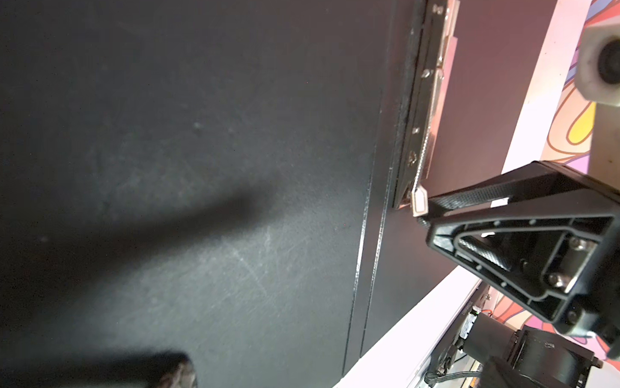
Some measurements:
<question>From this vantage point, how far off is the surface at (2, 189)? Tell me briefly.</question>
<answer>Maybe 5.7cm.</answer>
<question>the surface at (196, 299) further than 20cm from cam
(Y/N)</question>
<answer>N</answer>
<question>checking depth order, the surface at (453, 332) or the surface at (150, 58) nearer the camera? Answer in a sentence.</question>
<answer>The closer one is the surface at (150, 58).</answer>
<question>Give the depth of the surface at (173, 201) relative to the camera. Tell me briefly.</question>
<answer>7.8cm or so.</answer>
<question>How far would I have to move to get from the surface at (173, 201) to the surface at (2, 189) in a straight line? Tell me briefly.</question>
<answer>Best guess: 2.9cm.</answer>
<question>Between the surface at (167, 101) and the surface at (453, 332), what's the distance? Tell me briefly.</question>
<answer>Close to 42.0cm.</answer>
